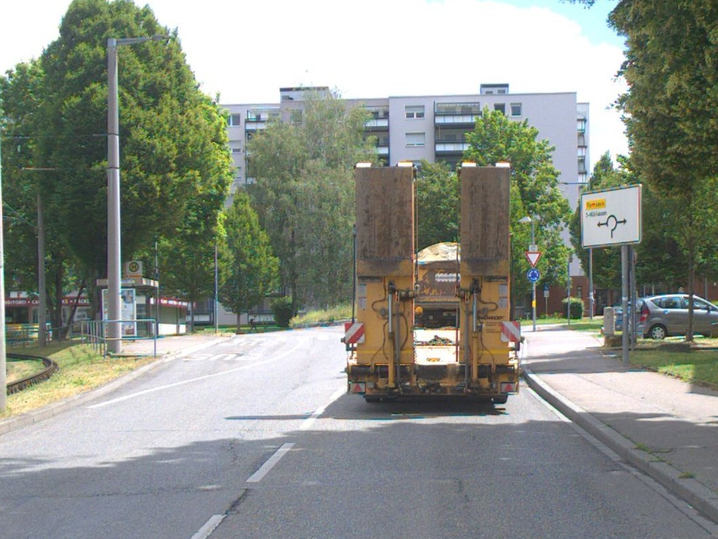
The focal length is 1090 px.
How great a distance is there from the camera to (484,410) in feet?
52.6

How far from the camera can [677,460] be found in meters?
9.98

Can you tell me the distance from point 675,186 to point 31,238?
39513 millimetres

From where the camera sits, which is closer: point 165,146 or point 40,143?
point 165,146

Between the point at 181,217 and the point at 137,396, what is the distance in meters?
27.4

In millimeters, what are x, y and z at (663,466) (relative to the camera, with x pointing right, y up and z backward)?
(2790, -1721, -9742)

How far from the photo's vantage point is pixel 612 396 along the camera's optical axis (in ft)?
55.0

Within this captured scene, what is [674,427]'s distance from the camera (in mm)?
12595

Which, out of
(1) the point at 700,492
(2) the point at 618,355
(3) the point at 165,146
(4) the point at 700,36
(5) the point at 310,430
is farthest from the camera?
(3) the point at 165,146

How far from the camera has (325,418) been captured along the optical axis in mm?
15111

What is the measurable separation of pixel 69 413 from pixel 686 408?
29.5 ft

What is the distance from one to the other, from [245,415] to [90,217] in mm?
31871

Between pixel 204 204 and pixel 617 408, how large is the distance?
39.5 metres

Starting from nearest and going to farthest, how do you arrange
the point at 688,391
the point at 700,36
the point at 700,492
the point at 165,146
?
the point at 700,492 < the point at 700,36 < the point at 688,391 < the point at 165,146

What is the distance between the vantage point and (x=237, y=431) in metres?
13.7

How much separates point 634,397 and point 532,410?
1973 mm

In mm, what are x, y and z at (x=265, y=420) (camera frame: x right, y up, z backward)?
(-1295, -1982, -15092)

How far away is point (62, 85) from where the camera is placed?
48.4 meters

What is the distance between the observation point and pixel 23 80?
53.5m

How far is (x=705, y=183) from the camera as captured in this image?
32728 mm

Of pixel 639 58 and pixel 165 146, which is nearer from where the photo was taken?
pixel 639 58

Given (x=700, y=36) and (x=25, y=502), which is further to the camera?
(x=700, y=36)

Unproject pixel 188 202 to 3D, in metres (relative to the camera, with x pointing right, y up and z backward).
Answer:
(-7.11, 2.65, -46.32)
